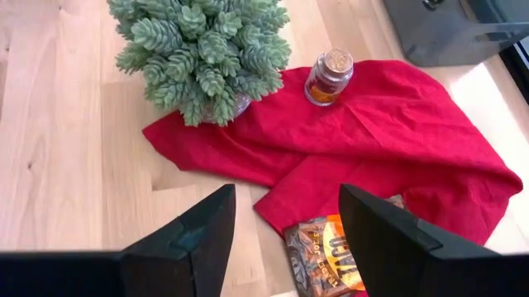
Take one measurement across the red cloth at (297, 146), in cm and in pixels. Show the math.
Real span ≈ 35.0 cm
Endpoints: (148, 141), (498, 154)
Span in the image = √((498 − 148)² + (154 − 141)²) = 350 px
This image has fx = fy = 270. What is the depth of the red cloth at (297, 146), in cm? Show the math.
Distance = focal length × real span ÷ span in the image = 270 × 35.0 ÷ 350 = 27.0 cm
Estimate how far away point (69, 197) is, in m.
0.253
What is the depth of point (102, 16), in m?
0.325
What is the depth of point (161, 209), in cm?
25.8
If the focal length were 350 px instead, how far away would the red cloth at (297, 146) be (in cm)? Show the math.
Distance = focal length × real span ÷ span in the image = 350 × 35.0 ÷ 350 = 35.0 cm
